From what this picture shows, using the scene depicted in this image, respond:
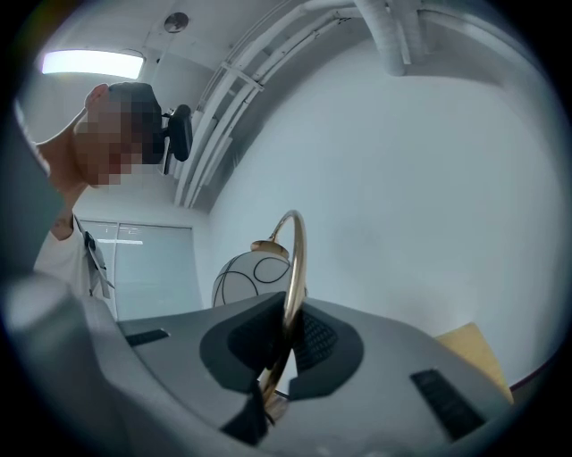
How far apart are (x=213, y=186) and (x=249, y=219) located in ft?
4.698

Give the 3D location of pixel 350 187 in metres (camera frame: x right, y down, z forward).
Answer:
(0.342, -0.205, 0.663)

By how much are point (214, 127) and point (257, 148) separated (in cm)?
59.7

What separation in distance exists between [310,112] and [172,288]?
8.581 feet

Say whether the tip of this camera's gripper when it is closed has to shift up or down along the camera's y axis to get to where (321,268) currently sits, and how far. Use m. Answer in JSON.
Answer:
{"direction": "down", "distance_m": 0.185}

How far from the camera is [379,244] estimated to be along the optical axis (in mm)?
550

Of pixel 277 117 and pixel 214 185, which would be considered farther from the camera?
pixel 214 185

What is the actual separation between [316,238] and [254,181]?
34.70 inches

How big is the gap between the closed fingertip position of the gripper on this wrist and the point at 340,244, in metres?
0.643

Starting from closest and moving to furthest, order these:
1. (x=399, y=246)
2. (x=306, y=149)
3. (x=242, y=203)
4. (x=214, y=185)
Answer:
(x=399, y=246), (x=306, y=149), (x=242, y=203), (x=214, y=185)

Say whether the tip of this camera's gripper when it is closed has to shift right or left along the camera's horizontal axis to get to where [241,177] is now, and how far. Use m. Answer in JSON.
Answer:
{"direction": "left", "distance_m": 0.514}

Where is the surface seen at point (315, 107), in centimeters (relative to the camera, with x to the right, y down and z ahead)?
(22.9, -92.6, 83.5)

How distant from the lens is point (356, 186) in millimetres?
645

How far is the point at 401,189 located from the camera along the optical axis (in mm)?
497

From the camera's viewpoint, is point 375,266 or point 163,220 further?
point 163,220

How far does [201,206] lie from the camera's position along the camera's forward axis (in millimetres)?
2222

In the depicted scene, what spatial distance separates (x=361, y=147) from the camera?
0.625m

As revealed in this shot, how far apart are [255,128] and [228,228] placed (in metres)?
1.299

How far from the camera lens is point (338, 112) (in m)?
0.709

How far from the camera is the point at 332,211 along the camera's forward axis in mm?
726

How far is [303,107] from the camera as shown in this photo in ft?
3.028

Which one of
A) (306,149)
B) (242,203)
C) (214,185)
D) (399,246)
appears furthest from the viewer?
(214,185)

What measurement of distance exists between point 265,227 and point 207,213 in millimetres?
1734

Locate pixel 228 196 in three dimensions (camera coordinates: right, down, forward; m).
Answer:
(-0.777, -0.397, 1.702)

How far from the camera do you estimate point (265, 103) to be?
132.8 centimetres

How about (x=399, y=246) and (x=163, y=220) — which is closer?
(x=399, y=246)

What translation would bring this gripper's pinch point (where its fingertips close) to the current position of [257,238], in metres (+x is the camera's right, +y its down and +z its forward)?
(-0.242, 0.055, 1.051)
